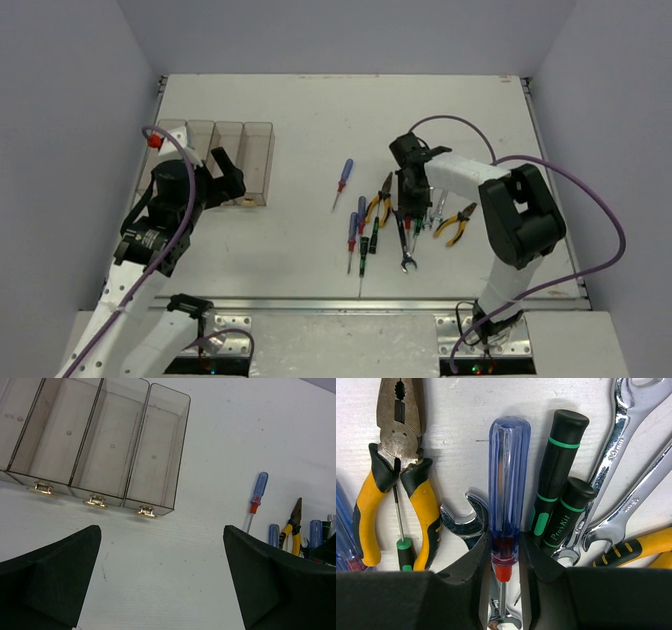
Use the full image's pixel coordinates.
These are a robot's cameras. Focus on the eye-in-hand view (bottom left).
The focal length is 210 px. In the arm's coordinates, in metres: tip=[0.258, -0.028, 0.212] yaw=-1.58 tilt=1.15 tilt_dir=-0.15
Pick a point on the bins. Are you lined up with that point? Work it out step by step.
Bins: pixel (179, 451)
Spot straight below the gripper: (129, 545)
Gap right in the image: about 0.077 m
Gap up in the image: about 0.166 m
Image right, in the arm's axes = (cos(yaw), sin(yaw)) = (cos(-1.58), sin(-1.58)) = (-0.009, -1.000)
Image up, in the arm's axes = (-sin(yaw), cos(yaw)) = (1.000, -0.009)
Move = gap right * image right + gap up * image up = 0.077 * (-0.009, -1.000) + 0.166 * (1.000, -0.009) = (0.165, -0.078) m
New position = tip + move = (0.258, -0.028) + (0.165, -0.078) = (0.423, -0.106) m
Length of the move = sqrt(0.165^2 + (-0.078)^2) = 0.183 m
Lined up (within 0.02 m)? 0.183 >= 0.02, so no
